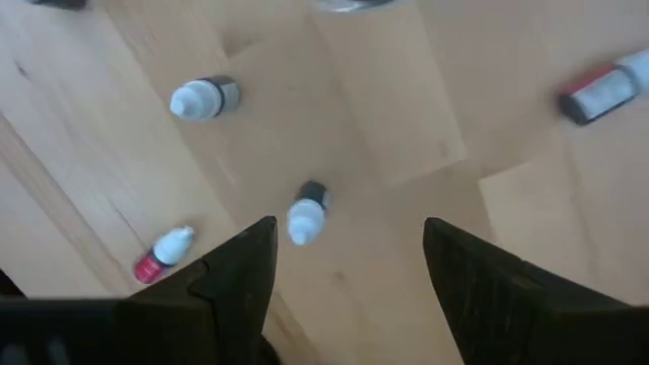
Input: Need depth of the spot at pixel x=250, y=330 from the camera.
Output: 7.7 centimeters.
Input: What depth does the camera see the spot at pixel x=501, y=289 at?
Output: 6.8 centimeters.
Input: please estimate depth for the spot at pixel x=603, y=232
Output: 17.9 centimeters.
